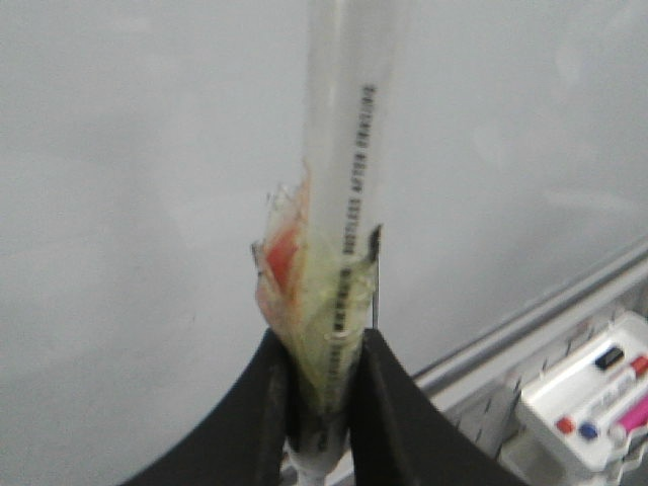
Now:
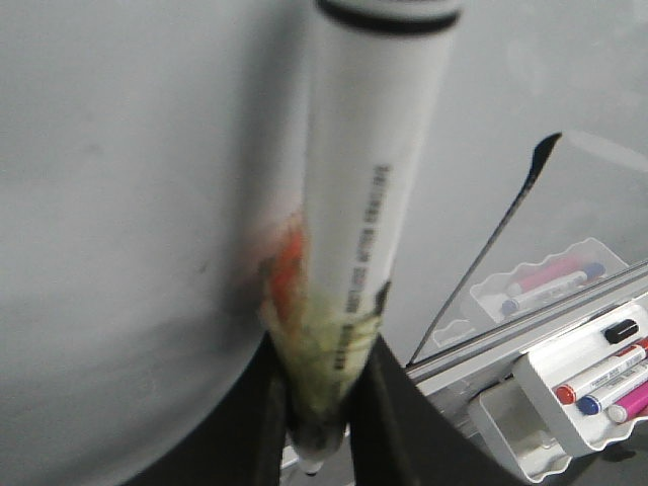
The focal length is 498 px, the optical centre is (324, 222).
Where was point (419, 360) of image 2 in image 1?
hidden
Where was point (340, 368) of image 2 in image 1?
moved
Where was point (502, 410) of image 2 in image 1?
[529, 461]
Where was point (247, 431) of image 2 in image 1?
on the gripper
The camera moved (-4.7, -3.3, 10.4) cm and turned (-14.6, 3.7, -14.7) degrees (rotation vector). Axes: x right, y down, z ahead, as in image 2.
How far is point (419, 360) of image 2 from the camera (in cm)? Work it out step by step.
In image 1: hidden, so can't triangulate
Estimated depth ≈ 23.9 cm
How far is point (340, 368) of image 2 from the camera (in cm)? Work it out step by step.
In image 1: it moved, so can't triangulate
Estimated depth ≈ 9.4 cm
